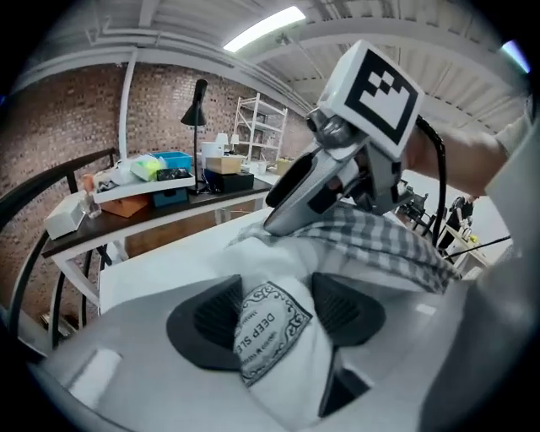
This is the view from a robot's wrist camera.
i need the depth for pixel (188, 147) 2.005 m.
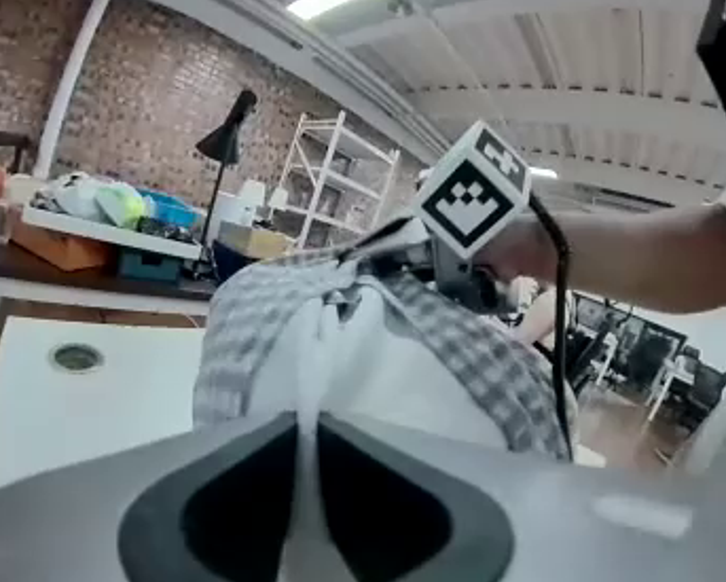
i need the depth for pixel (538, 125) 3.580 m.
